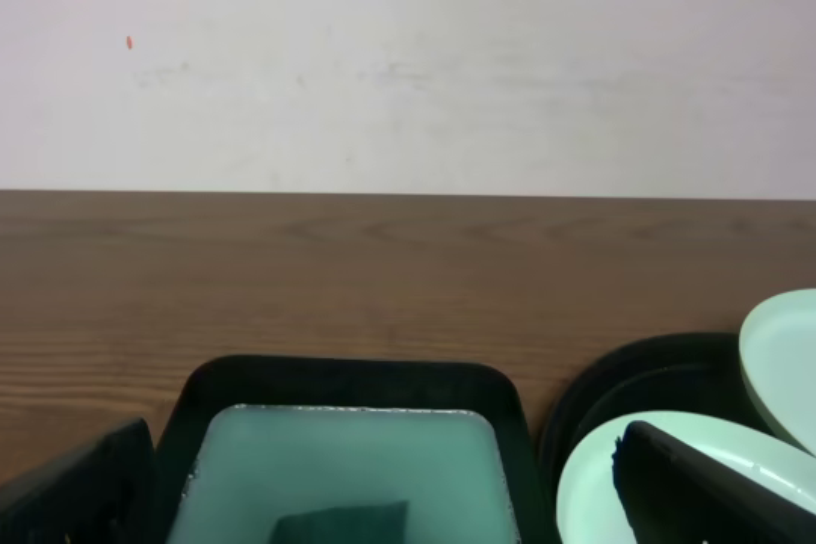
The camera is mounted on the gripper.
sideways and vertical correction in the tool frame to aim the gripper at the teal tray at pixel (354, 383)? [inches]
left by 0.8in; down by 4.9in
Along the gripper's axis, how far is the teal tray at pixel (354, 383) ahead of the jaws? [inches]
6.9in
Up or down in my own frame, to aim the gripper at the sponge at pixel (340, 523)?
down
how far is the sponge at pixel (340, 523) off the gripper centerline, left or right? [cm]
left by 2.2cm
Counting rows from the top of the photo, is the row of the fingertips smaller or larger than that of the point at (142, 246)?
larger
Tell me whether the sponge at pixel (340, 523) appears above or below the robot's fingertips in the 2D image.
below
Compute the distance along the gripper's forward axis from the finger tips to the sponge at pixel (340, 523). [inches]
3.5in
